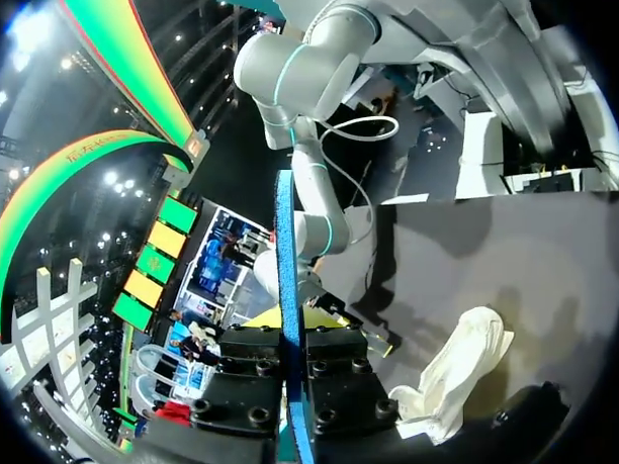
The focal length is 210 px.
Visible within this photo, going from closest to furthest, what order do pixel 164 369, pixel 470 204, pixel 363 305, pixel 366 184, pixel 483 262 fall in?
pixel 483 262, pixel 470 204, pixel 363 305, pixel 366 184, pixel 164 369

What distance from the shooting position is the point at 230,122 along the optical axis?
202.0 centimetres

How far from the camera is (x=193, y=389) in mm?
3652

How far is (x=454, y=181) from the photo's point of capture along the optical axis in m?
1.33

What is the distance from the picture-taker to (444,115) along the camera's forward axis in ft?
5.41

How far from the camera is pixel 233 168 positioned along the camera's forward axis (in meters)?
2.08

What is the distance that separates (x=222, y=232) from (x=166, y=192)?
8.146 ft

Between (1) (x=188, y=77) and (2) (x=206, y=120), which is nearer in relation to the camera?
(1) (x=188, y=77)

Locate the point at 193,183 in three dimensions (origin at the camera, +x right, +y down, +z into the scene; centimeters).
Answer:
(-119.3, -49.8, 194.7)

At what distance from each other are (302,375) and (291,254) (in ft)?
0.20

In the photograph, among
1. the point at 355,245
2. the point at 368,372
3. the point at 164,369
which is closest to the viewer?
the point at 368,372

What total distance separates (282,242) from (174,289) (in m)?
7.29

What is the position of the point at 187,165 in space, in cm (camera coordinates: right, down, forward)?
(-373.1, -204.2, 559.7)

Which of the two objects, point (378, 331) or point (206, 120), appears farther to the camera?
point (206, 120)

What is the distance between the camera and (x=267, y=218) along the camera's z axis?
7.466 ft

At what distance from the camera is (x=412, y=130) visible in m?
2.16

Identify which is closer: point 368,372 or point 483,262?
point 368,372

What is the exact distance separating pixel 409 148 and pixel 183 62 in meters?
6.00

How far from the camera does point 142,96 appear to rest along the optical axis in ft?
9.03

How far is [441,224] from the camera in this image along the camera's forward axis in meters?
0.46

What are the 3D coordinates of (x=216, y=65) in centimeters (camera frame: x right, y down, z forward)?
(-294.6, -540.3, 487.9)

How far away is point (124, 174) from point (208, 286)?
4.07 metres

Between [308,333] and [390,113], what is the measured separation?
3643 mm
